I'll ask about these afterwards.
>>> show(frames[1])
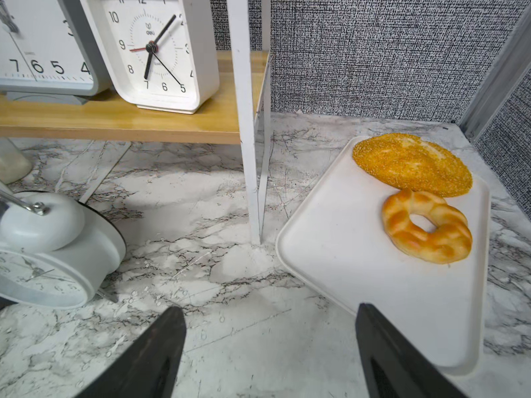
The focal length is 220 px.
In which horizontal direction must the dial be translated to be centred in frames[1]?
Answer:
right
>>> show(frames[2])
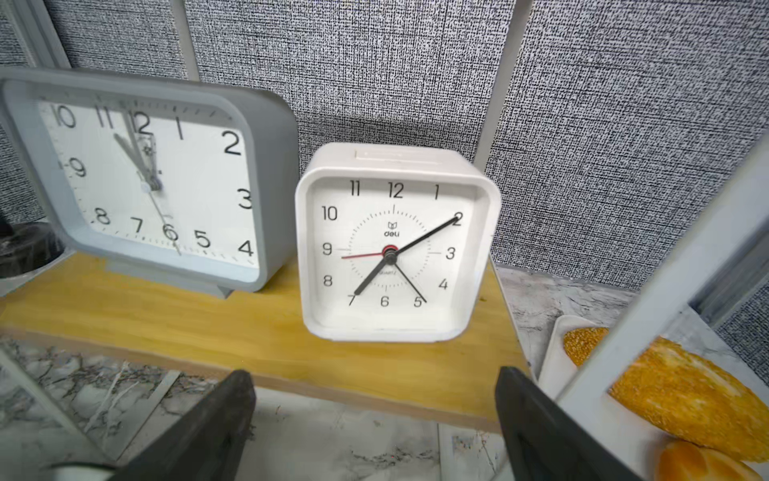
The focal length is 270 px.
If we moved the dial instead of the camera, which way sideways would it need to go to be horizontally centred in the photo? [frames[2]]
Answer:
right
